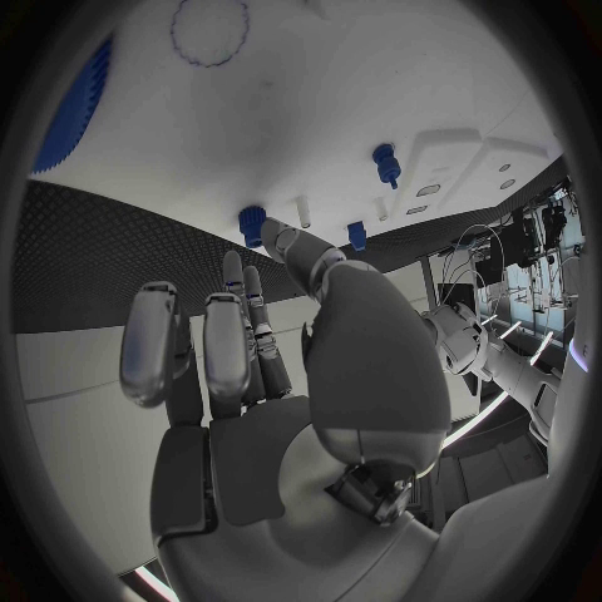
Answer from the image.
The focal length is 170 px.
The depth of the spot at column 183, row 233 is 12.6 cm.
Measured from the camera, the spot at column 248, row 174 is 8.6 cm away.
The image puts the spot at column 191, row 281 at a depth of 24.9 cm.
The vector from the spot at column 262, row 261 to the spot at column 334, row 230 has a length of 11.6 cm.
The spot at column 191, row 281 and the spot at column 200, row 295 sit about 12.1 cm from each other.
